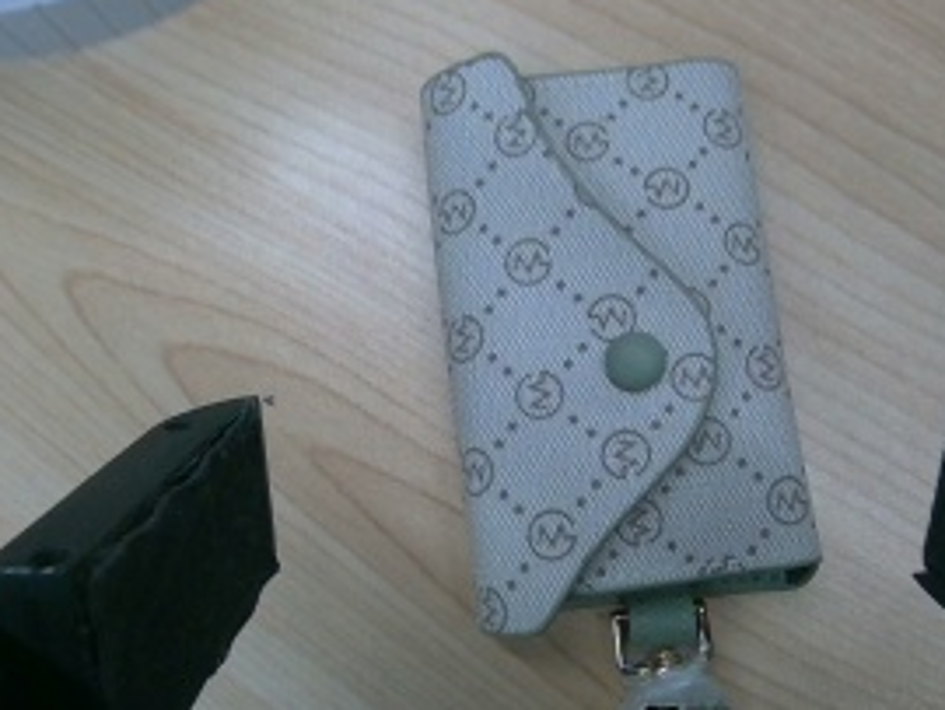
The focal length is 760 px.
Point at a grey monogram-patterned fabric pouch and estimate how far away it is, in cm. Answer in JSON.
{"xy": [638, 494], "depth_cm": 13.0}
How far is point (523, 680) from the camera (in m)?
0.151
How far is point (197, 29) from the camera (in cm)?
17.5
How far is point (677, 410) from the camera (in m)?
0.133
